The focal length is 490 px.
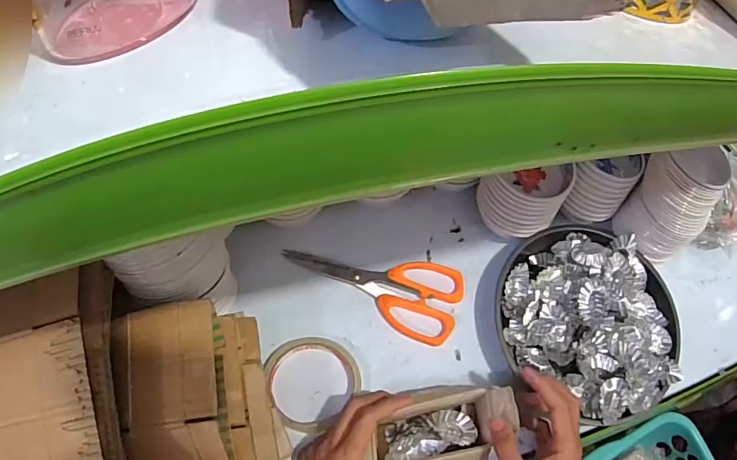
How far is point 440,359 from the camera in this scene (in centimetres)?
45.7

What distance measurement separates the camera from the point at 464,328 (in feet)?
1.562

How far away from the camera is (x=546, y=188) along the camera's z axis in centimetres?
47.3

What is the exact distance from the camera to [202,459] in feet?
1.023

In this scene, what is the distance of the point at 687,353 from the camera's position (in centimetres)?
46.9

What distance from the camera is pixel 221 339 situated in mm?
373

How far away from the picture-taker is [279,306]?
47.4 centimetres

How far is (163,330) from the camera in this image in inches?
13.85

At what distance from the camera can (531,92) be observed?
0.468ft
